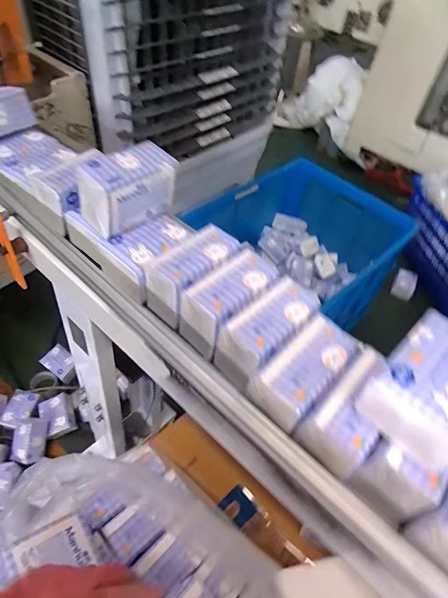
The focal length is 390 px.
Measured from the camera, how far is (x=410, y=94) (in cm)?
201.3

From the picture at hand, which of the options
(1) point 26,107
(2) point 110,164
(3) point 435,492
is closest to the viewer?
(3) point 435,492

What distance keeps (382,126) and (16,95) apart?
2091mm

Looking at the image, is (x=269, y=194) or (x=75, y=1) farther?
(x=269, y=194)

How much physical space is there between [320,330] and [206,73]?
2.931 feet

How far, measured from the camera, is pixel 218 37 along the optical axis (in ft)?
3.293

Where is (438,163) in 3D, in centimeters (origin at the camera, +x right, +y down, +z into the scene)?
(114.2, -72.4, 206.2)

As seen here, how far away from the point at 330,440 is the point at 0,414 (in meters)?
1.221

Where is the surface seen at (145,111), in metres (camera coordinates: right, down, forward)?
(-0.201, -0.477, 0.986)

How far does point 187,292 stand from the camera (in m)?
0.462

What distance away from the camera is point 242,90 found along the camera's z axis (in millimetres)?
1218

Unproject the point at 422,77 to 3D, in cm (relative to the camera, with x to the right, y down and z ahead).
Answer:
(99.2, -111.0, 193.7)

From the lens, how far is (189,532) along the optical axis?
1.727 feet

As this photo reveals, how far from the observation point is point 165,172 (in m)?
0.531

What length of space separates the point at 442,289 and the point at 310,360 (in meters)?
1.683

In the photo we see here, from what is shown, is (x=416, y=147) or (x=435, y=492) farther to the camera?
(x=416, y=147)

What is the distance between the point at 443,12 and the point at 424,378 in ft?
6.837

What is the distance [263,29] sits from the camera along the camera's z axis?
1.118m

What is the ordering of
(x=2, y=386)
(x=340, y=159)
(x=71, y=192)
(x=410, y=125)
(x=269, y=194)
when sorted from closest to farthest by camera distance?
(x=71, y=192) → (x=2, y=386) → (x=269, y=194) → (x=410, y=125) → (x=340, y=159)

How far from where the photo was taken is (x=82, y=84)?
912 millimetres

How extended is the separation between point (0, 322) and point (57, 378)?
1.153ft

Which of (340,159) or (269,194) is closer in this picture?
(269,194)

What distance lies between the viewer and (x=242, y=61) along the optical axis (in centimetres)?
111.8
